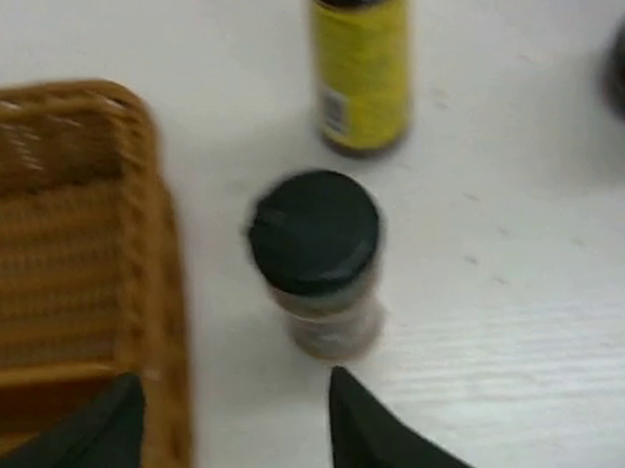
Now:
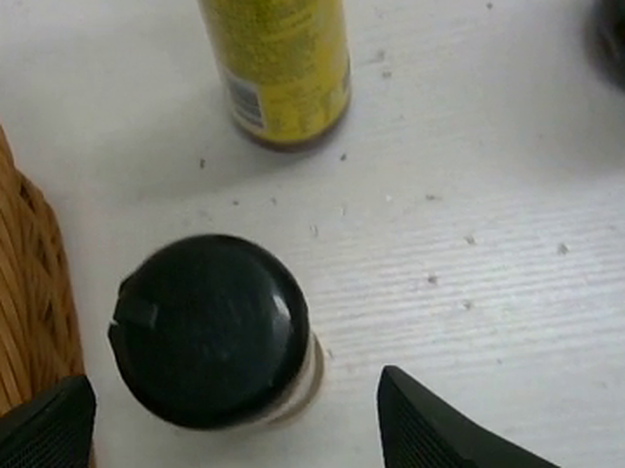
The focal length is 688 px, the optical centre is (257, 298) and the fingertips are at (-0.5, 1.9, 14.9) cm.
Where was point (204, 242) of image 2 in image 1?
[315, 175]
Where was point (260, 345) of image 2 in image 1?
[350, 240]
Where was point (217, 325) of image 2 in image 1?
[322, 227]
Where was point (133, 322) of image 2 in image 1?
[264, 222]
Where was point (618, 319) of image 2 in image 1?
[622, 296]
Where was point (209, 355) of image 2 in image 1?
[315, 246]
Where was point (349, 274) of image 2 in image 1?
[403, 252]
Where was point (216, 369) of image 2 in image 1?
[319, 255]
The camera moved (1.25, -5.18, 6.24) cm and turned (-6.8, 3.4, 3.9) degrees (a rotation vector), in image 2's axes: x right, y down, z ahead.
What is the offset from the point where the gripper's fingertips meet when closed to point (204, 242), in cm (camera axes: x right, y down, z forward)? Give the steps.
In image 1: (315, 175)
Lens distortion: small
With the camera's turn undone = (315, 175) rotated by (6.8, -3.4, -3.9) degrees = (264, 87)
Shift in y = 87 − 242 = -155 px
Pixels from centre = 87 − 298 = -211 px
Depth = (focal length × move down − pixels from centre × move ahead) ÷ shift = (688 × (-5.18) − (-211) × 6.24) ÷ (-155) = (-3563.84 − (-1316.64)) ÷ (-155) = -2247.2 ÷ (-155) = 14.5 cm
Right of the camera = (x − centre x) × depth ÷ focal length = (204 − 257) × 14.5 ÷ 688 = -1.1 cm
Down from the camera = (y − centre y) × depth ÷ focal length = (242 − 298) × 14.5 ÷ 688 = -1.2 cm
Offset = (right, down, depth) − fingertips = (-1.1, -1.2, 14.5) − (-0.5, 1.9, 14.9) = (-0.6, -3.1, -0.4) cm
Between the fingers? no
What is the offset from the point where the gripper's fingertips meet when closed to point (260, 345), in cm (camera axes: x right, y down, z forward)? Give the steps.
In image 1: (350, 240)
Lens distortion: small
With the camera's turn undone = (350, 240) rotated by (6.8, -3.4, -3.9) degrees = (303, 152)
Shift in y = 152 − 345 = -193 px
Pixels from centre = 152 − 298 = -146 px
Depth = (focal length × move down − pixels from centre × move ahead) ÷ shift = (688 × (-5.18) − (-146) × 6.24) ÷ (-193) = (-3563.84 − (-911.04)) ÷ (-193) = -2652.8 ÷ (-193) = 13.7 cm
Right of the camera = (x − centre x) × depth ÷ focal length = (260 − 257) × 13.7 ÷ 688 = 0.1 cm
Down from the camera = (y − centre y) × depth ÷ focal length = (345 − 298) × 13.7 ÷ 688 = 0.9 cm
Offset = (right, down, depth) − fingertips = (0.1, 0.9, 13.7) − (-0.5, 1.9, 14.9) = (0.6, -1.0, -1.2) cm
Between the fingers? maybe
